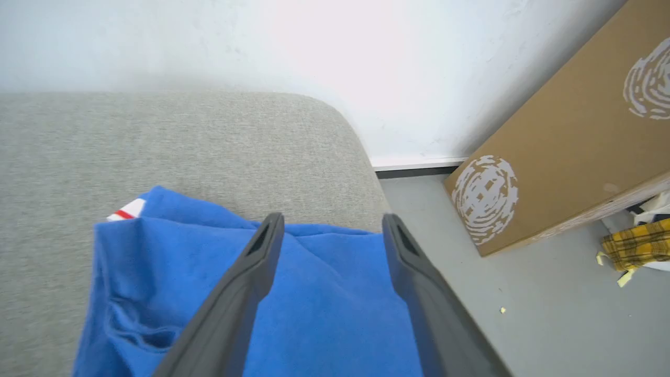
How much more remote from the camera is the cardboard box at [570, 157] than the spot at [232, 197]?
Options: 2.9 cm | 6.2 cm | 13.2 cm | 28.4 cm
28.4 cm
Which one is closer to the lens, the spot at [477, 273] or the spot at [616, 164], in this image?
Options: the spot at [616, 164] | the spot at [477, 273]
the spot at [616, 164]
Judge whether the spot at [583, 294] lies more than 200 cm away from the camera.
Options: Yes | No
No
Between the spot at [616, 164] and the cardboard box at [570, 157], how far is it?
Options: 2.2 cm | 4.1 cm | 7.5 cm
7.5 cm
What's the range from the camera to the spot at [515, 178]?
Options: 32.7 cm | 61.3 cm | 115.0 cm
61.3 cm
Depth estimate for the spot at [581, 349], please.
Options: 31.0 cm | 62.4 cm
62.4 cm
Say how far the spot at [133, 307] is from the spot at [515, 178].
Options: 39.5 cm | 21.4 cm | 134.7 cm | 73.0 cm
73.0 cm
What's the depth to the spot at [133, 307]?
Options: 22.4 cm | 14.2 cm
14.2 cm
